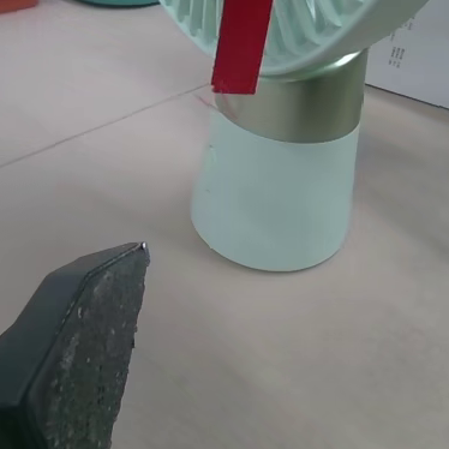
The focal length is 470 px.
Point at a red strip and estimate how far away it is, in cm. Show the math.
Pixel: (244, 12)
Edge pixels: (222, 12), (269, 19)
Apparent size = sqrt((269 - 222)^2 + (19 - 12)^2) = 48 px
Real size: about 1.1 cm
Depth = focal length * real size / apparent size = 470 * 1.1 / 48 = 10.8 cm
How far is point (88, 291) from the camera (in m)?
0.071
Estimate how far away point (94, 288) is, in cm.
7.4
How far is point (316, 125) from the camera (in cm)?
17.8
